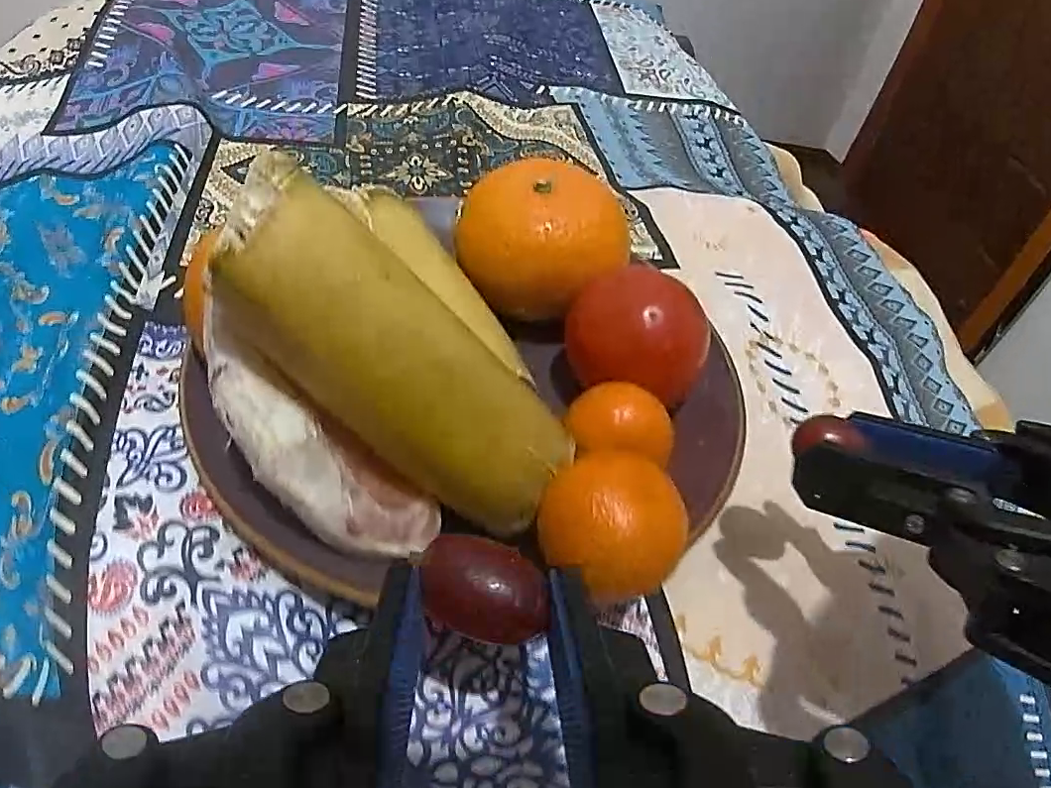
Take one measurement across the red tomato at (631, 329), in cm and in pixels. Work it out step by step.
True size ≈ 4.8 cm
Endpoints: (567, 314), (707, 348)
Apparent size = √((707 − 567)² + (348 − 314)²) = 144 px
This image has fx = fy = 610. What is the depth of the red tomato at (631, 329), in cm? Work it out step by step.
Distance = focal length × true size / apparent size = 610 × 4.8 / 144 = 20.3 cm
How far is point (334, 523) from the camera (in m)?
0.147
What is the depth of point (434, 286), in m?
0.198
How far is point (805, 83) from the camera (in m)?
1.575
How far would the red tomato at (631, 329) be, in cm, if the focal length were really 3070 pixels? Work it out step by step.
Distance = focal length × true size / apparent size = 3070 × 4.8 / 144 = 102.3 cm
